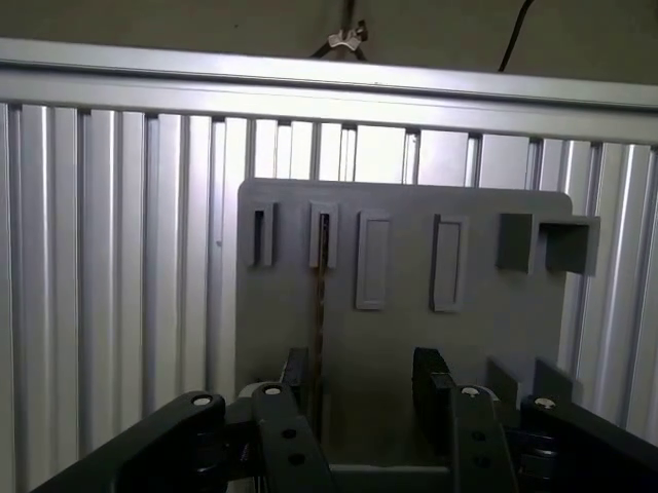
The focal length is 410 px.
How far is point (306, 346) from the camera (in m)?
0.250
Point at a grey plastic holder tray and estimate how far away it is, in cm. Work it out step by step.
Pixel: (450, 269)
Edges: (237, 318), (559, 331)
Apparent size = sqrt((559 - 237)**2 + (331 - 318)**2) = 322 px
Physical size ~ 20.4 cm
Depth = focal length * physical size / apparent size = 410 * 20.4 / 322 = 26.0 cm
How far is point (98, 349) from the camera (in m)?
0.254
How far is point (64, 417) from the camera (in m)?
0.257
